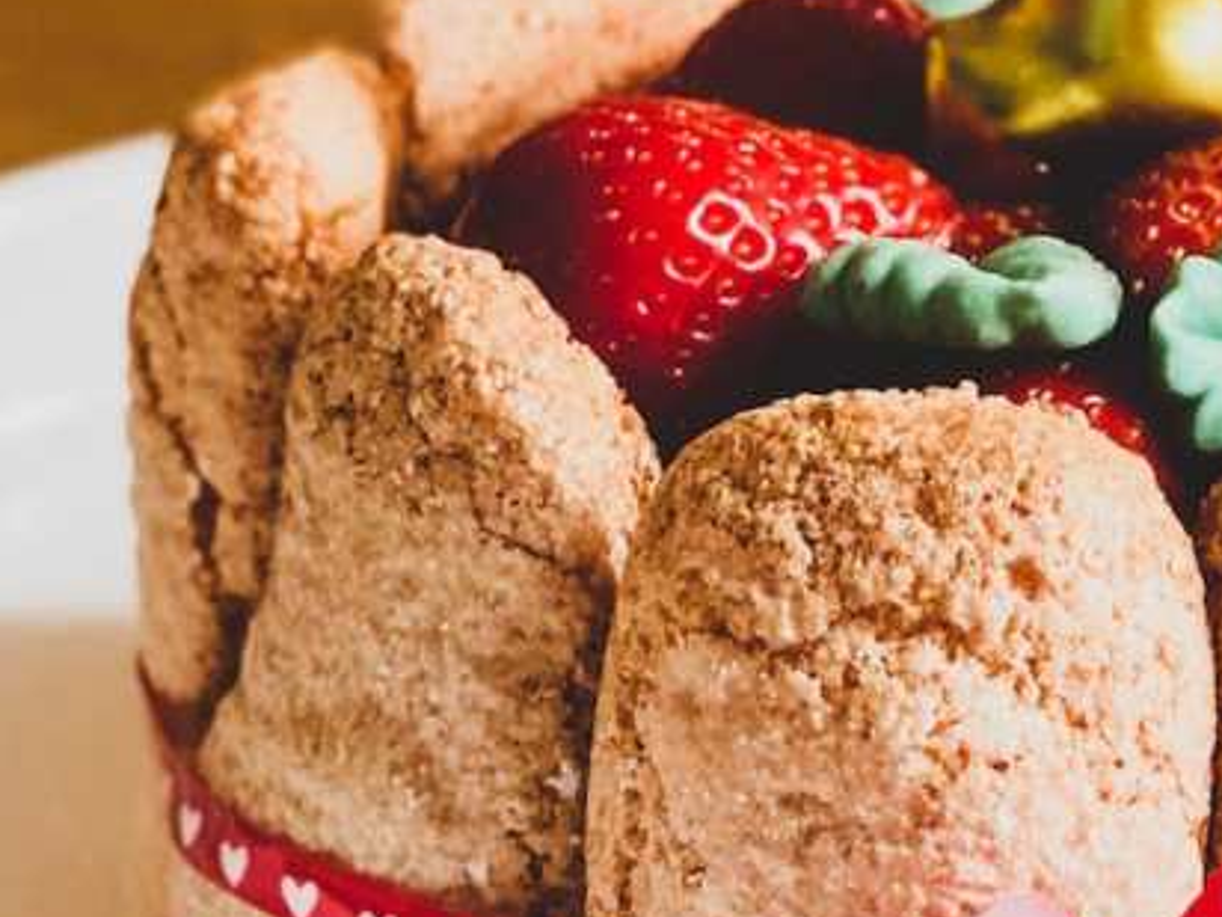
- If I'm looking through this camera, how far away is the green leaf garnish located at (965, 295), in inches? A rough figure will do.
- about 17 in
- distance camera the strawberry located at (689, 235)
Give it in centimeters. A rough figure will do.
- about 45 cm
